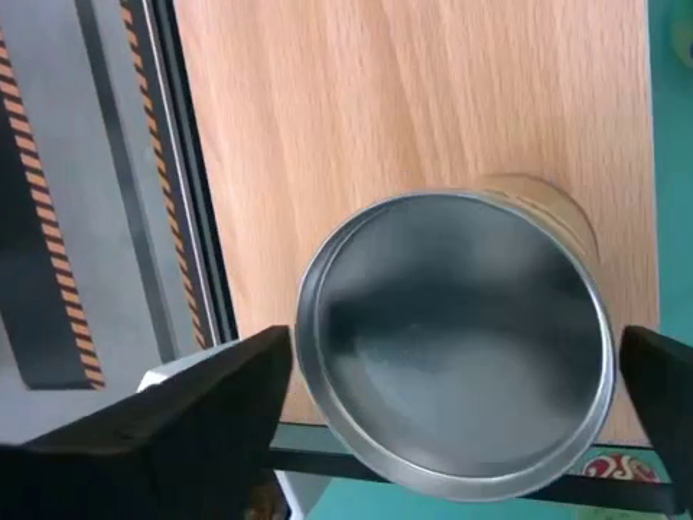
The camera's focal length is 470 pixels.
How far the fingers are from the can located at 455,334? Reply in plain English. From the fingertips, the distance to the can located at 455,334 comes to 4 mm.
